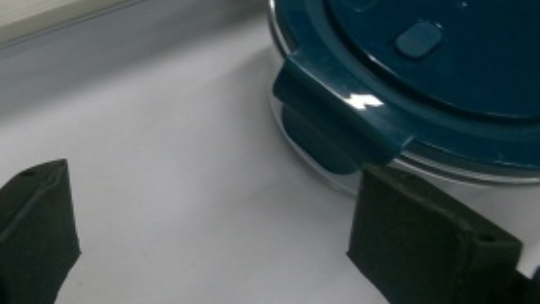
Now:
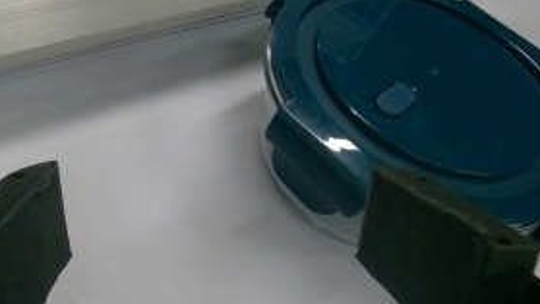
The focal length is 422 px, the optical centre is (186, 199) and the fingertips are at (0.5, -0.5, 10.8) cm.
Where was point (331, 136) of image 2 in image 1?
[352, 91]
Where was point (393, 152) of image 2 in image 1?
[418, 99]
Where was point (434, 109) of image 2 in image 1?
[463, 46]
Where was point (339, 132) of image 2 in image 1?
[355, 82]
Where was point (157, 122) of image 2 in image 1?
[159, 89]
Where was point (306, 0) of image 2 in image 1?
out of view
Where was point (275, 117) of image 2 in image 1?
[283, 71]
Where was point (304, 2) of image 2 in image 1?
out of view
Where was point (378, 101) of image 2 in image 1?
[398, 43]
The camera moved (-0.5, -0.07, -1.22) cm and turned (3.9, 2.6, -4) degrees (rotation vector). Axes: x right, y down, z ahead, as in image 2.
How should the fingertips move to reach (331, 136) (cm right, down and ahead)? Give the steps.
In image 1: (352, 91)
Lens distortion: small
With the camera's turn undone = (352, 91) rotated by (-3.9, -2.6, 4) degrees = (334, 133)
Disparity in x = 334 − 331 = 3 px, too small to triangulate
Depth ≈ 15.7 cm
Right of the camera = (x − centre x) × depth ÷ focal length = (331 − 186) × 15.7 ÷ 422 = 5.4 cm
Down from the camera = (y − centre y) × depth ÷ focal length = (136 − 199) × 15.7 ÷ 422 = -2.3 cm
Offset = (right, down, depth) − fingertips = (5.4, -2.3, 15.7) − (0.5, -0.5, 10.8) = (4.9, -1.8, 4.9) cm
If I closed now, would that point be between the fingertips? no
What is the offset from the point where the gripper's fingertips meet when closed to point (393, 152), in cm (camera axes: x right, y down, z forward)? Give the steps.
In image 1: (418, 99)
Lens distortion: small
With the camera's turn undone = (418, 99) rotated by (-3.9, -2.6, 4) degrees = (396, 146)
Disparity in y = 146 − 152 = -6 px, too small to triangulate
Depth ≈ 15.9 cm
Right of the camera = (x − centre x) × depth ÷ focal length = (393 − 186) × 15.9 ÷ 422 = 7.8 cm
Down from the camera = (y − centre y) × depth ÷ focal length = (152 − 199) × 15.9 ÷ 422 = -1.8 cm
Offset = (right, down, depth) − fingertips = (7.8, -1.8, 15.9) − (0.5, -0.5, 10.8) = (7.3, -1.3, 5.1) cm
If I closed now, would that point be between the fingertips? no
